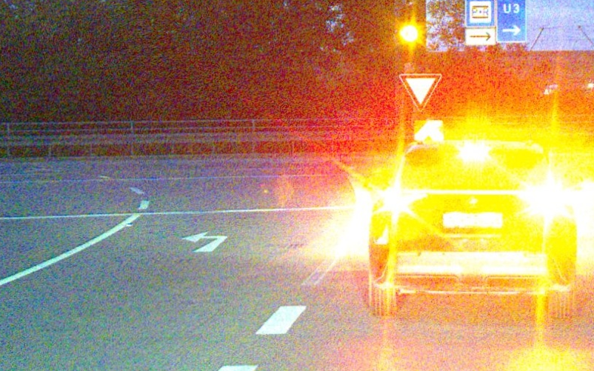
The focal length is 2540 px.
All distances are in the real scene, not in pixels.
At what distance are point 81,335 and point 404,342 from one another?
9.79 ft

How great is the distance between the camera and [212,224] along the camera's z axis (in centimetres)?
4091

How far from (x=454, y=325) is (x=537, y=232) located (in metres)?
1.23

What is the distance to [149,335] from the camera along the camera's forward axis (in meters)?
21.6

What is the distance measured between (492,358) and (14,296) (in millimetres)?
9155

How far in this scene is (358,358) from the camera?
61.9 feet

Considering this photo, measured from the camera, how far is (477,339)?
20.9m

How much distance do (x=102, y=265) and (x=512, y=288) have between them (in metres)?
11.6

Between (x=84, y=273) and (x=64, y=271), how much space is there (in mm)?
481

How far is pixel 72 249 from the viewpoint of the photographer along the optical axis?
36.1 m

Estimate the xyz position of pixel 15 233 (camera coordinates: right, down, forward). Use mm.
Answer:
(-4461, 761, 40500)

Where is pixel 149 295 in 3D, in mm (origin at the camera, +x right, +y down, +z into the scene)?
(-1535, 1138, 26552)

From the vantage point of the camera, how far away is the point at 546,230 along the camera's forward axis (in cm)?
2142

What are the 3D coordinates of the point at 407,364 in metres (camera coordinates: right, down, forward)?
(0.80, 1.29, 18.29)

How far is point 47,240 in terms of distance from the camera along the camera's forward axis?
37936mm

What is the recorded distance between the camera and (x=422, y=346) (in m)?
20.1

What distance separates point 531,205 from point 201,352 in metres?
3.36

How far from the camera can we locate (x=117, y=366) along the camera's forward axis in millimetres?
18539
